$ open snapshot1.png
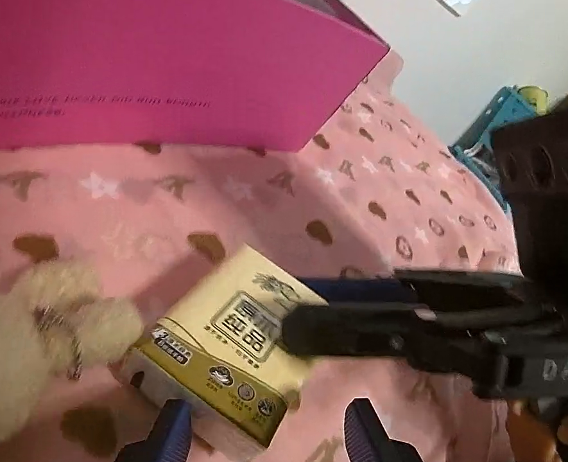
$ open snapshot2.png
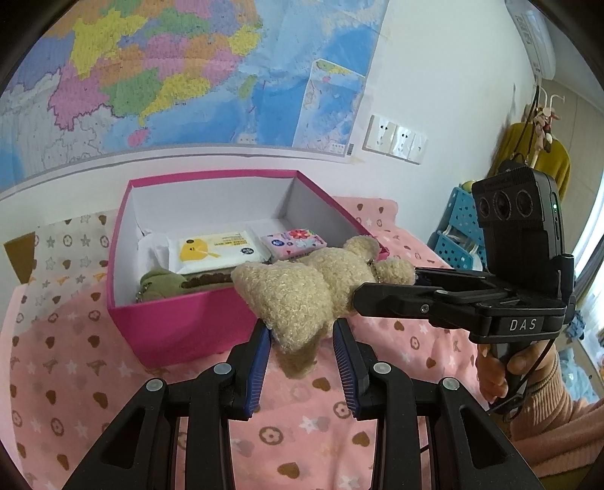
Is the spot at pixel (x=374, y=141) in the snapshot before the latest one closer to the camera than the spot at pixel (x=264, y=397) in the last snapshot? no
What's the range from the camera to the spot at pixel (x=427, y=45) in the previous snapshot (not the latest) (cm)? 60.3
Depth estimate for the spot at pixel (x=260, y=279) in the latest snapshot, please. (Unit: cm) 11.8
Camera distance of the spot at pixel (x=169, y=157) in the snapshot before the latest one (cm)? 20.9
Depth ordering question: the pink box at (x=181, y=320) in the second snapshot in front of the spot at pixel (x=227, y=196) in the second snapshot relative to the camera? yes
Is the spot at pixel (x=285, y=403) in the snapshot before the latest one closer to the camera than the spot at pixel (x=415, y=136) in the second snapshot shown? yes
